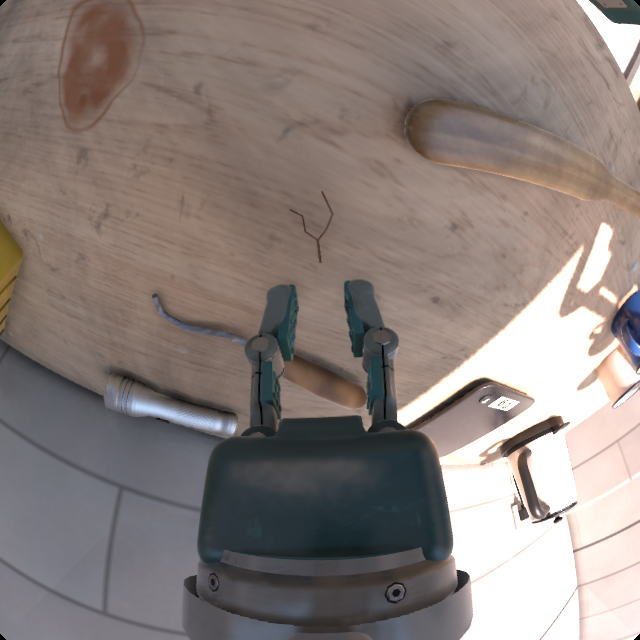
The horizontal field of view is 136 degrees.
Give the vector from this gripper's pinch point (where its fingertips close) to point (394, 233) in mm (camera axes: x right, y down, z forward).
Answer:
(45, -48, 34)

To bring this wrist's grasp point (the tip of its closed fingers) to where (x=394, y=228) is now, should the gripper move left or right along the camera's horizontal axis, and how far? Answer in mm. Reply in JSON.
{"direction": "right", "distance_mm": 44}

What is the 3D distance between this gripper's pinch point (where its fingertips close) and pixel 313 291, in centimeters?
6.7

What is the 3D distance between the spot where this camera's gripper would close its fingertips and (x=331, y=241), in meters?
0.06

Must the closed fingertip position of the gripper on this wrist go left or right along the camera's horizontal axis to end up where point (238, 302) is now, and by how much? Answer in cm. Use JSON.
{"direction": "left", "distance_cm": 6.0}

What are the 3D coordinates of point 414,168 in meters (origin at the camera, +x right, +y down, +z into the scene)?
(0.052, -0.083, 0.126)

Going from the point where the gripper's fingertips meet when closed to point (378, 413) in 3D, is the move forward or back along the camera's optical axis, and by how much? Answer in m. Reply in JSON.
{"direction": "back", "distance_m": 0.042}

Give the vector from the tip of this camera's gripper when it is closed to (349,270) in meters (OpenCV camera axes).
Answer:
(0.019, -0.028, 0.053)

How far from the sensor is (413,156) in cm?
12.1

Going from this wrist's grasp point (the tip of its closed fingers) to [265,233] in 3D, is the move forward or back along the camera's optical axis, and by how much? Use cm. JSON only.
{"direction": "forward", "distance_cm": 3.4}

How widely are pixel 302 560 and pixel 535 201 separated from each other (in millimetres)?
215

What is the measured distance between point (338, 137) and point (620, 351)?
1.746 ft

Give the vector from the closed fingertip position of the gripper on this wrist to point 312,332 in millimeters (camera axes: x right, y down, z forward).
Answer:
(-6, 14, 93)

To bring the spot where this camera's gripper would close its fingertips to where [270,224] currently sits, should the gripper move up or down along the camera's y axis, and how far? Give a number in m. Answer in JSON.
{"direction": "up", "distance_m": 0.052}

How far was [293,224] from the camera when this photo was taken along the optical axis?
0.494 ft

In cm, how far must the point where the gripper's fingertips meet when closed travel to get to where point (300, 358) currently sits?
11.1

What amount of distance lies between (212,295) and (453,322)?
0.631ft

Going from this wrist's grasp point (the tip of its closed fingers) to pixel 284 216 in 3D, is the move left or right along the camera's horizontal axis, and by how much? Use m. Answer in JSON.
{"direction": "left", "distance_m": 0.021}

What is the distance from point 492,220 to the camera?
0.14 metres

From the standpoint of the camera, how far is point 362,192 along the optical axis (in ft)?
0.45
